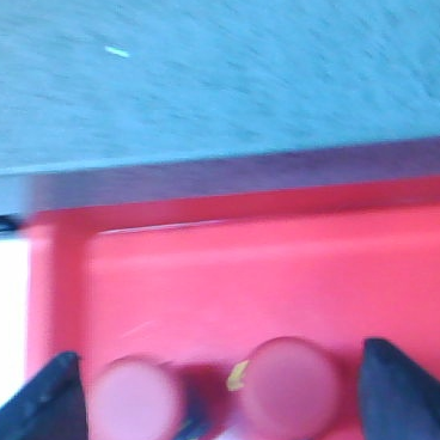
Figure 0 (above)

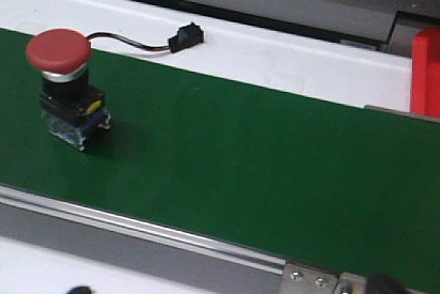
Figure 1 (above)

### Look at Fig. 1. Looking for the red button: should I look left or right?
left

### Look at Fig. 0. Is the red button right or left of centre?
right

